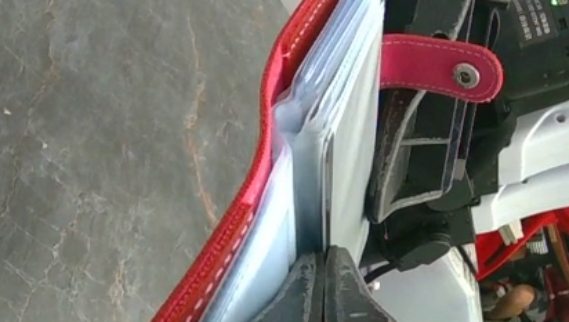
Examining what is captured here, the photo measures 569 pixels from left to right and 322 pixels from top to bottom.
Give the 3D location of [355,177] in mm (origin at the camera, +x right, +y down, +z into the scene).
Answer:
(19, 5, 161)

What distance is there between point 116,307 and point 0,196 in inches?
3.17

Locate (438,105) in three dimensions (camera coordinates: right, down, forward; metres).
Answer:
(0.063, -0.022, 0.239)

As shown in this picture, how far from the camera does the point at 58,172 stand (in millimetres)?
313

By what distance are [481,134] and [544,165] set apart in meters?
0.075

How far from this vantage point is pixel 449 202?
0.389 meters

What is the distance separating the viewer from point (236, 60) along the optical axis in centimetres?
52.9

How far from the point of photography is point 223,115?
1.559 feet

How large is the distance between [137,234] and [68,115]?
0.075 meters

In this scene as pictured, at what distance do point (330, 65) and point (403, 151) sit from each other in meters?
0.100

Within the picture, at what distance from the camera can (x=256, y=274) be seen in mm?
106

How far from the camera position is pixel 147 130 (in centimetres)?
38.7

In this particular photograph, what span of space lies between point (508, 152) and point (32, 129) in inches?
11.02

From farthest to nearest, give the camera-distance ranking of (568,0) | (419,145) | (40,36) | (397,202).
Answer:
(40,36), (568,0), (419,145), (397,202)

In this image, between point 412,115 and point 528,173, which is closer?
point 412,115

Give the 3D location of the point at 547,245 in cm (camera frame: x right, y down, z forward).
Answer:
(154.1, 49.2, 335.7)

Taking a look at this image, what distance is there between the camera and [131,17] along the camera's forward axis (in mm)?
414

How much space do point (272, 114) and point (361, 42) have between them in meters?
0.035

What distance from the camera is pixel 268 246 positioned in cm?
11.0

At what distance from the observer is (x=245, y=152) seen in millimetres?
487

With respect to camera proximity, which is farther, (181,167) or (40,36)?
(181,167)

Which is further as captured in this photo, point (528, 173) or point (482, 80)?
point (528, 173)

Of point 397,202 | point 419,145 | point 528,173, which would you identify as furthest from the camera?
point 528,173
